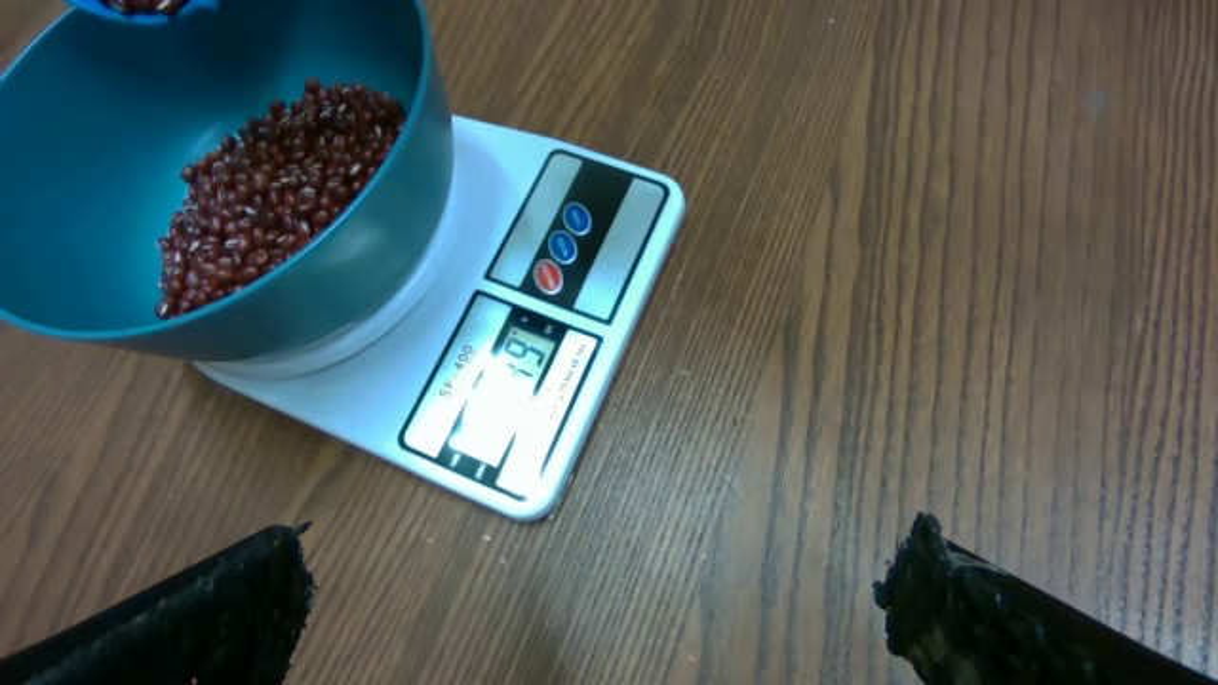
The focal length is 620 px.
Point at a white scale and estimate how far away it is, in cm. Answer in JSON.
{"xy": [459, 383], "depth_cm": 23.6}
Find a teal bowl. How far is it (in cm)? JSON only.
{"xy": [124, 96], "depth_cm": 24.7}
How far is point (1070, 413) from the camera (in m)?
0.214
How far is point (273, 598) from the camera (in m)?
0.087
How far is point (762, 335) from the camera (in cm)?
24.4
